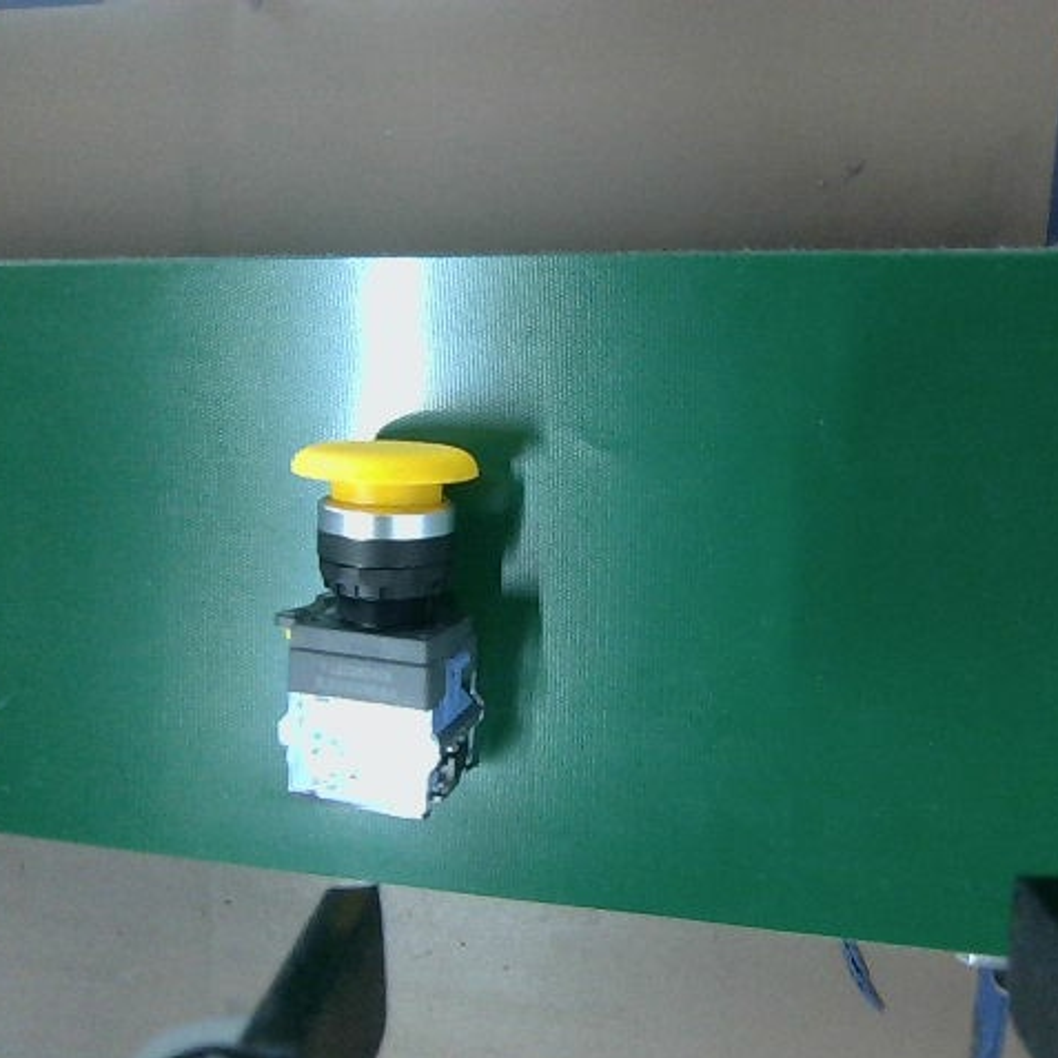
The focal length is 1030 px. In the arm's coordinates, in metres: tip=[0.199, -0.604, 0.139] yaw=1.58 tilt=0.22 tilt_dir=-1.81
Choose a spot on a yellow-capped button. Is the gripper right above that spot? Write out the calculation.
Yellow-capped button: at (384, 475)
Going straight down, the gripper lands at: (737, 769)
Error right in the image ≈ -0.069 m
Error up in the image ≈ 0.068 m
Image right, in the arm's axes = (cos(yaw), sin(yaw)) = (cos(1.58), sin(1.58)) = (-0.009, 1.000)
Image up, in the arm's axes = (-sin(yaw), cos(yaw)) = (-1.000, -0.009)
Move = error right × image right + error up × image up = -0.069 × (-0.009, 1.000) + 0.068 × (-1.000, -0.009) = (-0.067, -0.070) m
Goal = tip + move = (0.199, -0.604) + (-0.067, -0.070) = (0.132, -0.674) m
Length of the move = √((-0.067)² + (-0.070)²) = 0.097 m
Lined up (within 0.02 m)? 0.097 ≥ 0.02, so no
